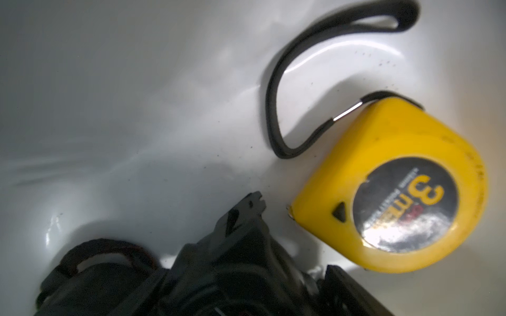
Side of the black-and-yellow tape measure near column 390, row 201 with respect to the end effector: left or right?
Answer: right
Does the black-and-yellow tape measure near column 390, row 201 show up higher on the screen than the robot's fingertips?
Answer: yes
